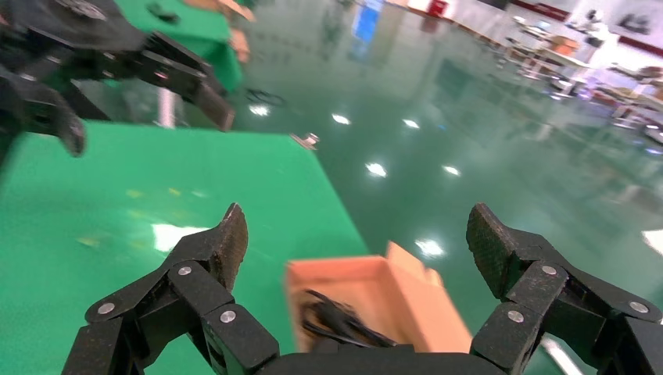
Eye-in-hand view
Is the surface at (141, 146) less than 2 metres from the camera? Yep
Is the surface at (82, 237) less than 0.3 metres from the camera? Nope
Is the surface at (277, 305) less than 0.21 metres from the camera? Nope
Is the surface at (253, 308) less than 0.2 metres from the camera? Nope
